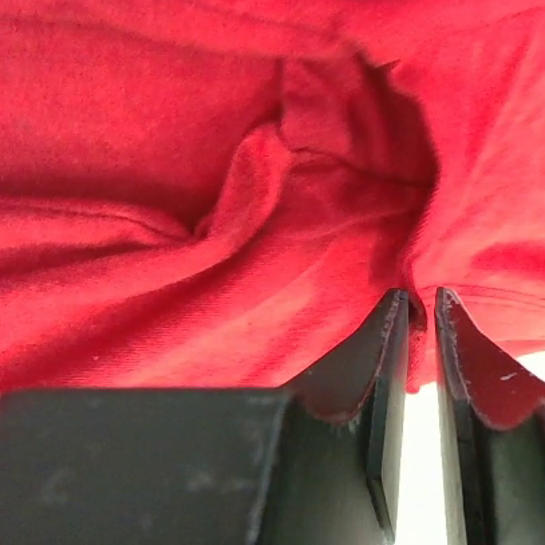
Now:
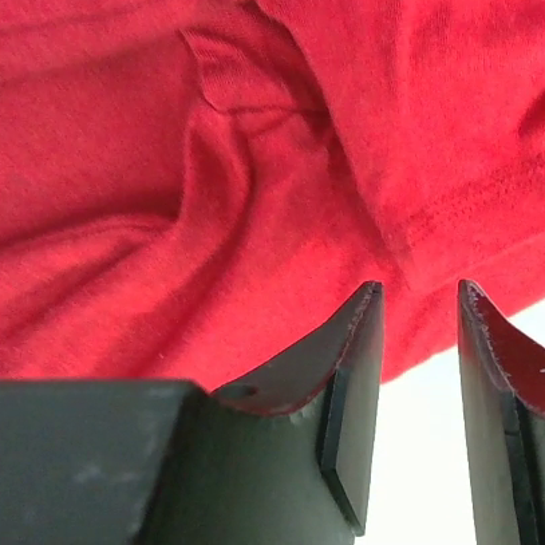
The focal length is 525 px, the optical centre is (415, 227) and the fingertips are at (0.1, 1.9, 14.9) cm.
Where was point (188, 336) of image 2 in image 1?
[137, 346]
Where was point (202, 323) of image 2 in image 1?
[158, 337]
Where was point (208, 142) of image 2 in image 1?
[255, 165]
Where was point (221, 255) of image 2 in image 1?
[210, 275]
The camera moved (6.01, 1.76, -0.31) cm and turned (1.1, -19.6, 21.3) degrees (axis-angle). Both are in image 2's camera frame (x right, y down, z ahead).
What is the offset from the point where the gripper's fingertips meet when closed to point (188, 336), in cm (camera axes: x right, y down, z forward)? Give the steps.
Match in image 1: (137, 346)
Lens distortion: small
Without the rotation = (137, 346) rotated by (-1.1, 19.6, -21.3) degrees = (390, 398)
Disparity in x = 390 - 188 = 202 px
Pixels from centre = 390 - 415 = -25 px
Depth = (focal length * move right - pixels from centre * move ahead) / disparity = (525 * 6.01 - (-25) * (-0.31)) / 202 = (3155.25 - 7.75) / 202 = 3147.5 / 202 = 15.6 cm
Right of the camera = (x - centre x) * depth / focal length = (188 - 415) * 15.6 / 525 = -6.7 cm
Down from the camera = (y - centre y) * depth / focal length = (336 - 227) * 15.6 / 525 = 3.2 cm
From the fingertips = (right, down, depth) - fingertips = (-6.7, 3.2, 15.6) - (0.1, 1.9, 14.9) = (-6.8, 1.3, 0.7) cm
Between the fingers? no
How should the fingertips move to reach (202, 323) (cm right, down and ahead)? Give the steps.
Match in image 1: (158, 337)
Lens distortion: small
Without the rotation = (158, 337) rotated by (-1.1, 19.6, -21.3) degrees = (404, 385)
Disparity in x = 404 - 202 = 202 px
Pixels from centre = 404 - 415 = -11 px
Depth = (focal length * move right - pixels from centre * move ahead) / disparity = (525 * 6.01 - (-11) * (-0.31)) / 202 = (3155.25 - 3.41) / 202 = 3151.84 / 202 = 15.6 cm
Right of the camera = (x - centre x) * depth / focal length = (202 - 415) * 15.6 / 525 = -6.3 cm
Down from the camera = (y - centre y) * depth / focal length = (323 - 227) * 15.6 / 525 = 2.9 cm
From the fingertips = (right, down, depth) - fingertips = (-6.3, 2.9, 15.6) - (0.1, 1.9, 14.9) = (-6.4, 1.0, 0.7) cm
Between the fingers? no
